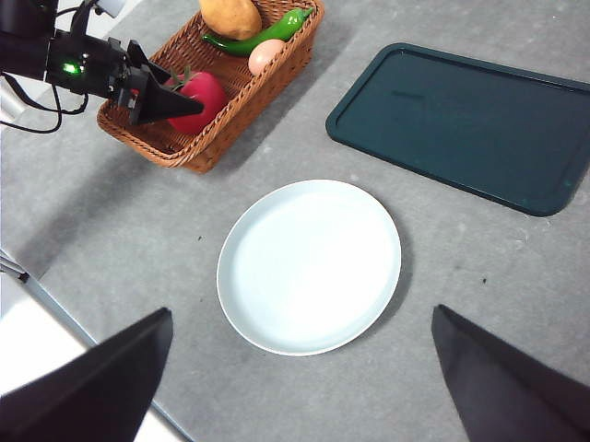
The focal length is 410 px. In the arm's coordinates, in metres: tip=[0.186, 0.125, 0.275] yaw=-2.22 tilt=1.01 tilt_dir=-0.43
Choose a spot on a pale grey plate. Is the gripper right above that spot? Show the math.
Pale grey plate: pixel (309, 267)
Going straight down, the gripper lands at: (404, 437)
Error right in the picture ≈ -0.072 m
Error up in the picture ≈ 0.151 m
Picture right, in the arm's axes = (cos(yaw), sin(yaw)) = (cos(-2.22), sin(-2.22)) = (-0.605, -0.797)
Picture up, in the arm's axes = (-sin(yaw), cos(yaw)) = (0.797, -0.605)
Move = error right · picture right + error up · picture up = -0.072 · (-0.605, -0.797) + 0.151 · (0.797, -0.605) = (0.164, -0.034) m
Target = tip + move = (0.186, 0.125) + (0.164, -0.034) = (0.350, 0.091) m
Length of the move = √(0.164² + (-0.034)²) = 0.167 m
Lined up (within 0.02 m)? 0.167 ≥ 0.02, so no
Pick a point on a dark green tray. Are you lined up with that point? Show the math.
Dark green tray: pixel (461, 124)
Going straight down, the gripper lands at: (404, 437)
Error right in the picture ≈ 0.100 m
Error up in the picture ≈ 0.295 m
Picture right, in the arm's axes = (cos(yaw), sin(yaw)) = (cos(-2.22), sin(-2.22)) = (-0.605, -0.797)
Picture up, in the arm's axes = (-sin(yaw), cos(yaw)) = (0.797, -0.605)
Move = error right · picture right + error up · picture up = 0.100 · (-0.605, -0.797) + 0.295 · (0.797, -0.605) = (0.175, -0.258) m
Target = tip + move = (0.186, 0.125) + (0.175, -0.258) = (0.361, -0.133) m
Length of the move = √(0.175² + (-0.258)²) = 0.312 m
Lined up (within 0.02 m)? 0.312 ≥ 0.02, so no
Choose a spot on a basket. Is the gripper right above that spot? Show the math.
Basket: pixel (231, 121)
Going straight down, the gripper lands at: (404, 437)
Error right in the picture ≈ -0.155 m
Error up in the picture ≈ 0.336 m
Picture right, in the arm's axes = (cos(yaw), sin(yaw)) = (cos(-2.22), sin(-2.22)) = (-0.605, -0.797)
Picture up, in the arm's axes = (-sin(yaw), cos(yaw)) = (0.797, -0.605)
Move = error right · picture right + error up · picture up = -0.155 · (-0.605, -0.797) + 0.336 · (0.797, -0.605) = (0.362, -0.080) m
Target = tip + move = (0.186, 0.125) + (0.362, -0.080) = (0.548, 0.045) m
Length of the move = √(0.362² + (-0.080)²) = 0.371 m
Lined up (within 0.02 m)? 0.371 ≥ 0.02, so no
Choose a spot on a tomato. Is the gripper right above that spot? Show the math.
Tomato: pixel (205, 92)
Going straight down, the gripper lands at: (404, 437)
Error right in the picture ≈ -0.179 m
Error up in the picture ≈ 0.365 m
Picture right, in the arm's axes = (cos(yaw), sin(yaw)) = (cos(-2.22), sin(-2.22)) = (-0.605, -0.797)
Picture up, in the arm's axes = (-sin(yaw), cos(yaw)) = (0.797, -0.605)
Move = error right · picture right + error up · picture up = -0.179 · (-0.605, -0.797) + 0.365 · (0.797, -0.605) = (0.399, -0.078) m
Target = tip + move = (0.186, 0.125) + (0.399, -0.078) = (0.585, 0.047) m
Length of the move = √(0.399² + (-0.078)²) = 0.407 m
Lined up (within 0.02 m)? 0.407 ≥ 0.02, so no
